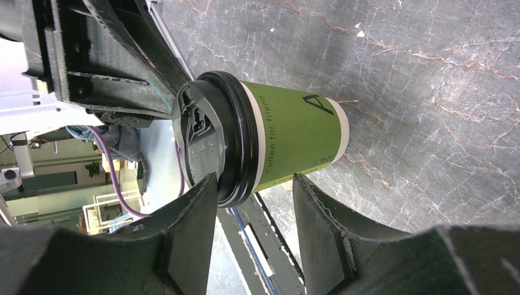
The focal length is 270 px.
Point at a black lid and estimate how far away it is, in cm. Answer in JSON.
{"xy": [213, 120], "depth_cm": 14.5}
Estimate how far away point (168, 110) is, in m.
0.20
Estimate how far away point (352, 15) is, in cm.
20.3
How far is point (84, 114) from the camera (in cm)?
36.8
